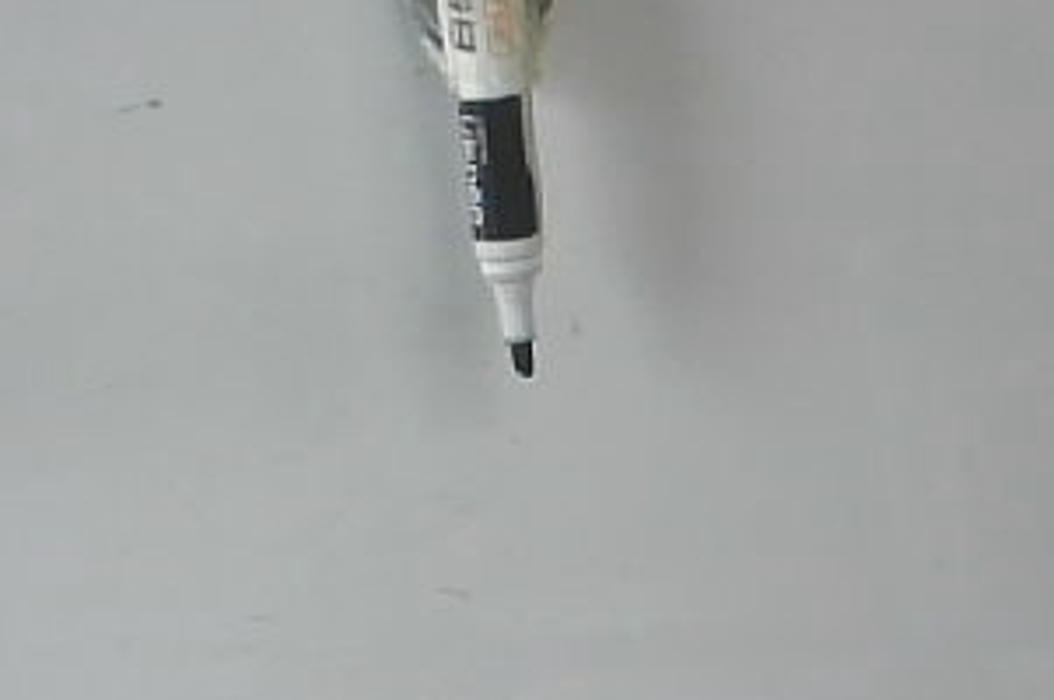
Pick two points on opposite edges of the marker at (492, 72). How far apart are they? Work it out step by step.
Actual size ≈ 1.7 cm
Edges: (448, 77), (535, 68)
Size in the image = sqrt((535 - 448)^2 + (77 - 68)^2) = 87 px
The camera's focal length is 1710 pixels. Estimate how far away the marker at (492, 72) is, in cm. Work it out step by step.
Distance = focal length * actual size / size in the image = 1710 * 1.7 / 87 = 33.4 cm
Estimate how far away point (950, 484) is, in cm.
40.2
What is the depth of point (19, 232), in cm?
36.9
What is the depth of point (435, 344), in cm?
38.4
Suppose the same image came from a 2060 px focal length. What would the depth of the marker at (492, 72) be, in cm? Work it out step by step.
Distance = focal length * actual size / size in the image = 2060 * 1.7 / 87 = 40.3 cm
